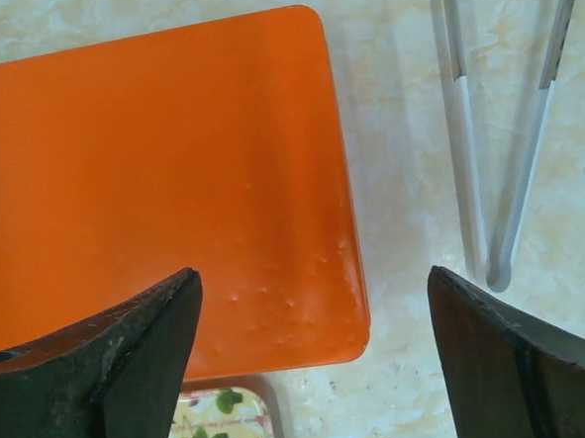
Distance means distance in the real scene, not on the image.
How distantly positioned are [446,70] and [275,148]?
0.501 feet

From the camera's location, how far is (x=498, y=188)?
29.5cm

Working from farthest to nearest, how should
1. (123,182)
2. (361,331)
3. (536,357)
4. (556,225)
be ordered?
(556,225)
(123,182)
(361,331)
(536,357)

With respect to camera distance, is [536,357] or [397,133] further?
[397,133]

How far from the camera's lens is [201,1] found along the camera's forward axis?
12.91 inches

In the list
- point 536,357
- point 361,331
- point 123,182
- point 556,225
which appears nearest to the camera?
point 536,357

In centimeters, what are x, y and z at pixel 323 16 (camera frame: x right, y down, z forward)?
(2.3, -15.1, 31.5)

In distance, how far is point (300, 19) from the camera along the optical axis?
23.7 centimetres

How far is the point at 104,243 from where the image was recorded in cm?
25.7

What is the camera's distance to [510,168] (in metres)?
0.294

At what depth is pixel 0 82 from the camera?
10.58 inches

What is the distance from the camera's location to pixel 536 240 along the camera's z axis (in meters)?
0.290

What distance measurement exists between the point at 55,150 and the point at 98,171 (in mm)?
30

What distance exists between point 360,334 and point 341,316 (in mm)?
14

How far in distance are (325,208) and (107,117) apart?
0.139 m

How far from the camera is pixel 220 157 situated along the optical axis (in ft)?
0.807

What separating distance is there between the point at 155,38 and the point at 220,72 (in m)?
0.044

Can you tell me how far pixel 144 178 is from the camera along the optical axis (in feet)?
0.834

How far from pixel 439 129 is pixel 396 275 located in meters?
0.110

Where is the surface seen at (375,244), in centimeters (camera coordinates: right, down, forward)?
(6.0, 1.9, 30.5)

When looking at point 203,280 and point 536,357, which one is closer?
point 536,357

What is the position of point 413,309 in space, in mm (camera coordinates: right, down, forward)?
(87, 65, 301)

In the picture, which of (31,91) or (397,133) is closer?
(31,91)
